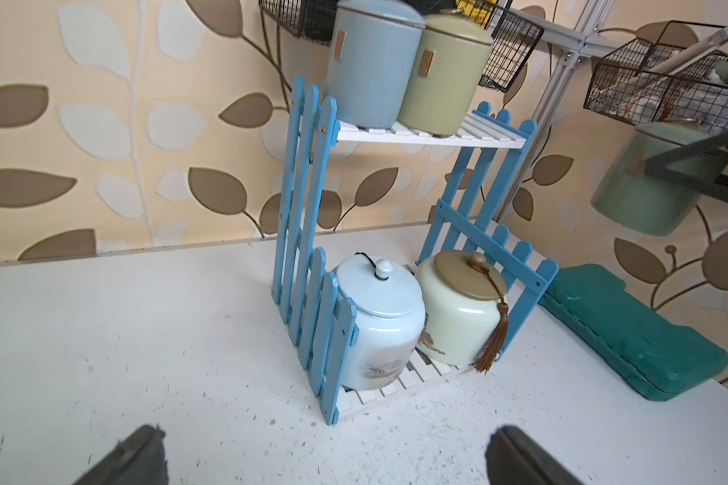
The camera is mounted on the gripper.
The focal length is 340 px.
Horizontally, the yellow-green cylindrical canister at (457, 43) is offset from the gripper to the right.
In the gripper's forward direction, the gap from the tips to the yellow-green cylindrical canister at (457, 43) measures 11.5 in.
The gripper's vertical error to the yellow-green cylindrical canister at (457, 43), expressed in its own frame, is 4.2 in up.
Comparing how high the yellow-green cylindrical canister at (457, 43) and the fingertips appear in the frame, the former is higher.
